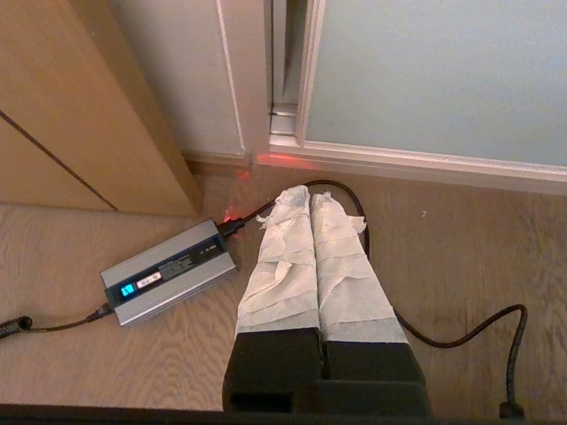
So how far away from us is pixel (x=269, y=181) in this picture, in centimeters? 80
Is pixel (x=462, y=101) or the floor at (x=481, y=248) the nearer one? pixel (x=462, y=101)
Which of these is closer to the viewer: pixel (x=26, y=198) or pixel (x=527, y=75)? pixel (x=527, y=75)
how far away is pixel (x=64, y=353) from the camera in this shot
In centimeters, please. 69
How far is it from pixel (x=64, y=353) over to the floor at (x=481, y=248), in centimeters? 82
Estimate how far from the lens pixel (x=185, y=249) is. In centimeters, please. 70
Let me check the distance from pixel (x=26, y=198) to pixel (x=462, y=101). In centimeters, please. 79
